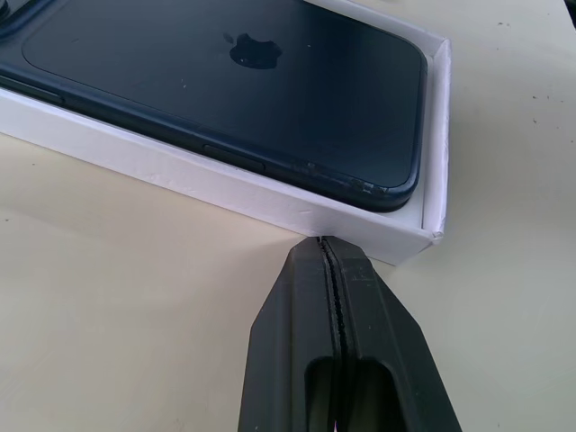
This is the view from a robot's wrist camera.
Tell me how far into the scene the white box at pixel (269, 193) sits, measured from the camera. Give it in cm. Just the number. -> 9.2
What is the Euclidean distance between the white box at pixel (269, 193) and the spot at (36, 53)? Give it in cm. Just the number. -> 7.2
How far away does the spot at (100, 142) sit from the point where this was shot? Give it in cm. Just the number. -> 9.4
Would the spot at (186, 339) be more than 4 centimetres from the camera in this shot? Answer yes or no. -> yes
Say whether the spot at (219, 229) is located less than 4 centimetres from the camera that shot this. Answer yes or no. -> no
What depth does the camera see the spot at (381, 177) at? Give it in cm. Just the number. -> 9.4
